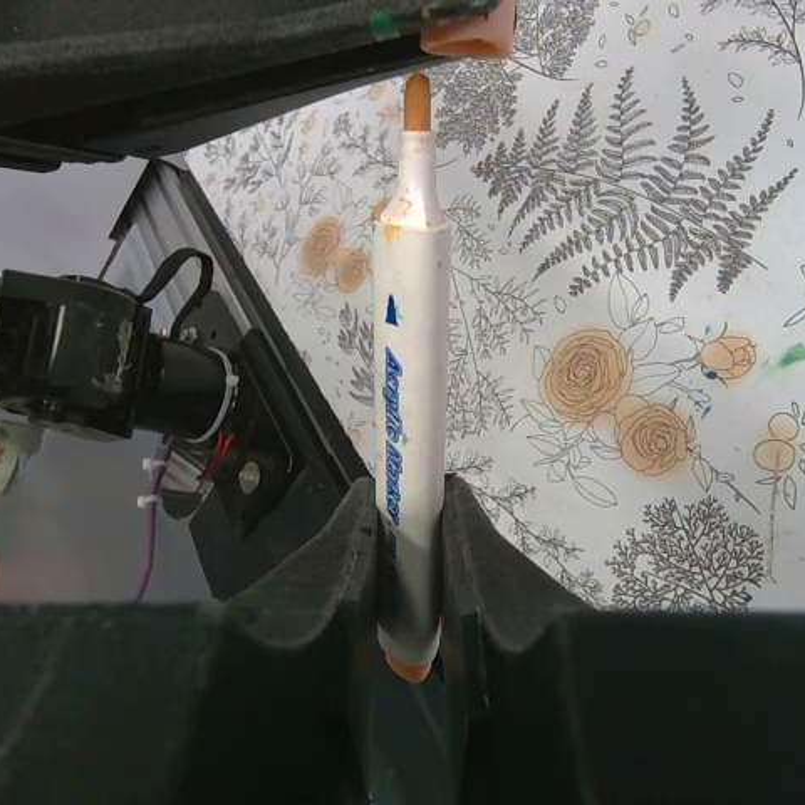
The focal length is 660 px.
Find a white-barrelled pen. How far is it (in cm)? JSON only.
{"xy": [410, 250], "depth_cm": 9.9}
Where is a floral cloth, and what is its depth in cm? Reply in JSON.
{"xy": [696, 193], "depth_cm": 25.7}
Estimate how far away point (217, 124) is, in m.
0.116
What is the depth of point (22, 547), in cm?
66.4
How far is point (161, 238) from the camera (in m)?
0.595
